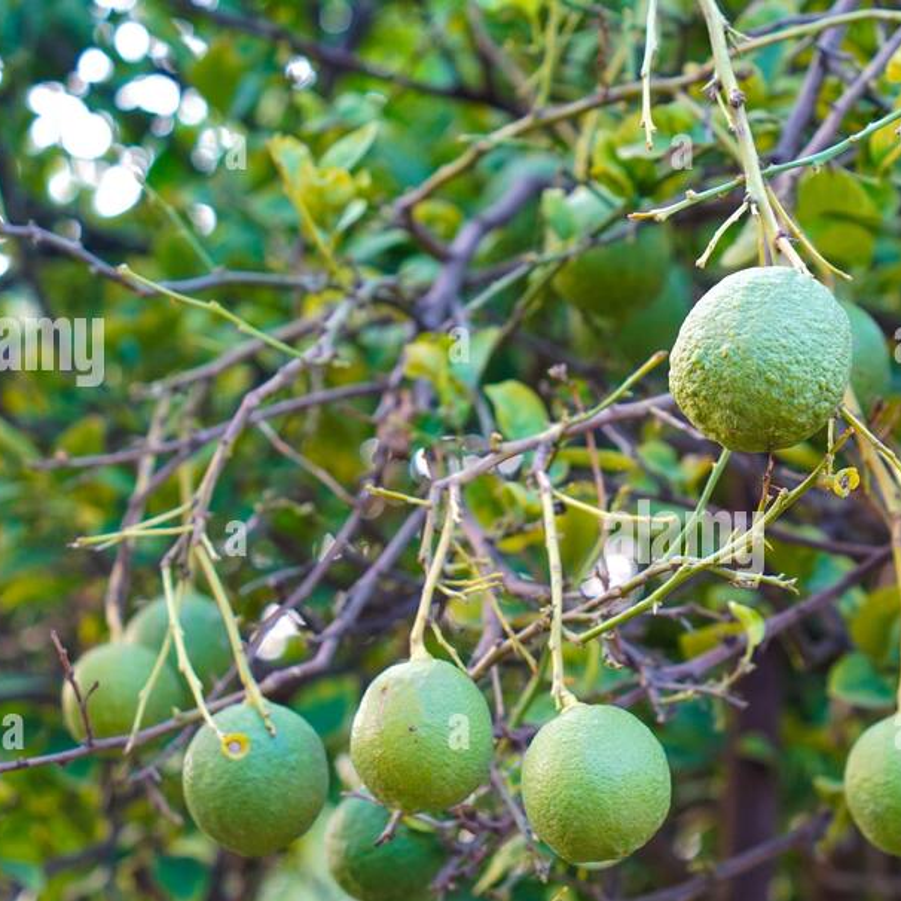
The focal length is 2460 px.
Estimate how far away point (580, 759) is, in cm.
84.2
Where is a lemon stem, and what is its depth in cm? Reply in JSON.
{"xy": [897, 576], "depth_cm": 100.4}
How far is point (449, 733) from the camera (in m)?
0.851
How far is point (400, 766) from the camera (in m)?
0.854
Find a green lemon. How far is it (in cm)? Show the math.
Location: (761, 360)
Opposite edges: (703, 433), (821, 284)
Size in pixels = √((821 - 703)² + (433 - 284)²) = 190 px
Real size ≈ 6.1 cm
Depth = focal length · real size / size in pixels = 2460 · 6.1 / 190 = 79.0 cm
